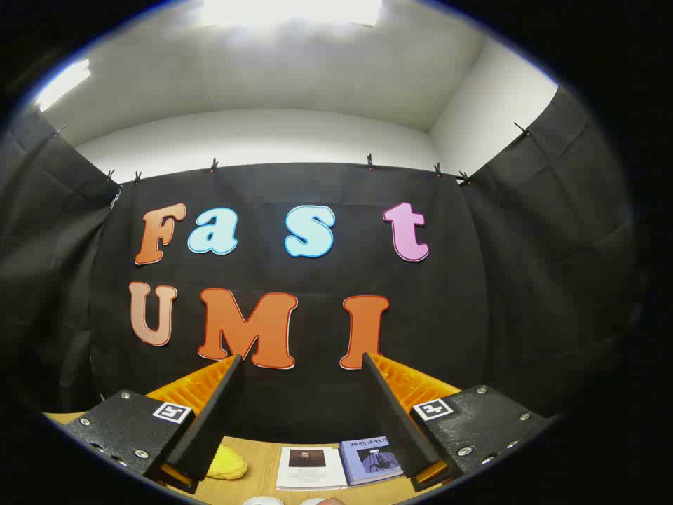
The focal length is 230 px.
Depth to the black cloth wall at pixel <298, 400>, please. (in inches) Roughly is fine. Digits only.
24
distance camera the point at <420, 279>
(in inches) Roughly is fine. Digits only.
31
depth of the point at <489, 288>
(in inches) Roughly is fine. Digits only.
31
